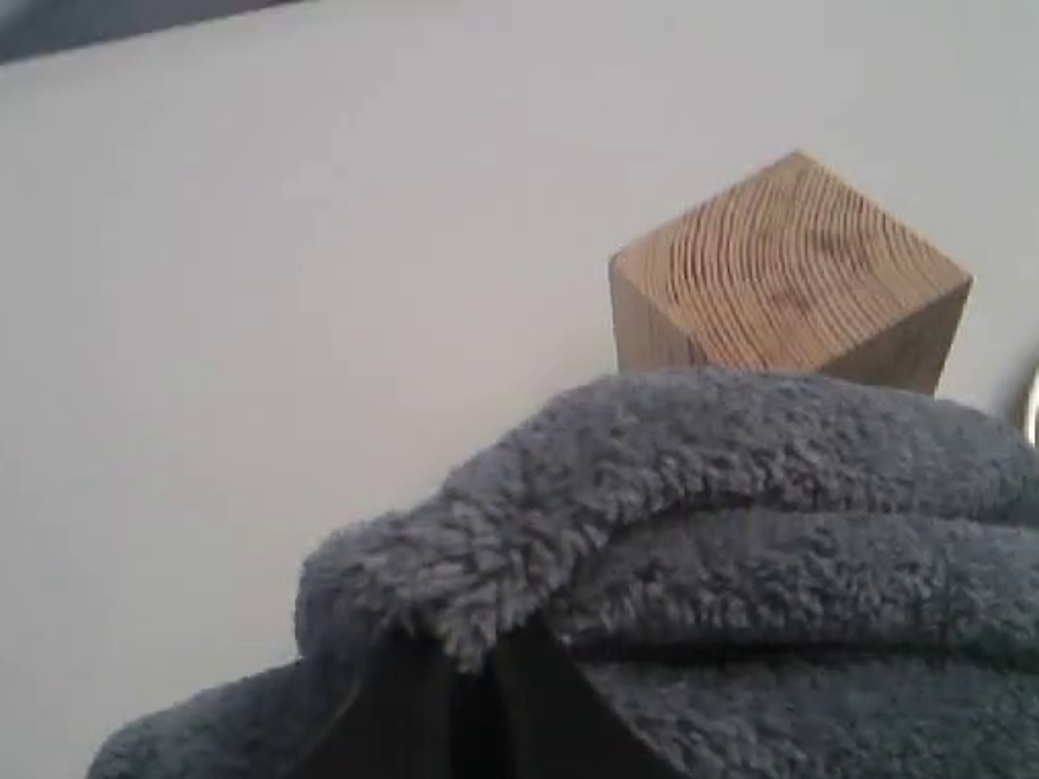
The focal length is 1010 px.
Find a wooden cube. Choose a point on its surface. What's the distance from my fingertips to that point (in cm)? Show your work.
Where the fingertips would meet: pixel (472, 715), depth ~ 12.0 cm
Wooden cube: pixel (787, 271), depth ~ 32.0 cm
Ahead = object depth - fingertip depth = 32.0 - 12.0 = 20.0 cm
Right of the fingertips ~ 10.2 cm
Down from the fingertips ~ -8.7 cm
Total distance = sqrt(ahead**2 + right**2 + down**2) = sqrt(20.0**2 + 10.2**2 + (-8.7)**2) = 24.1 cm
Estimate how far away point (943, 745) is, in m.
0.141
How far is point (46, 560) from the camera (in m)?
0.439
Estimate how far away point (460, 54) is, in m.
0.570
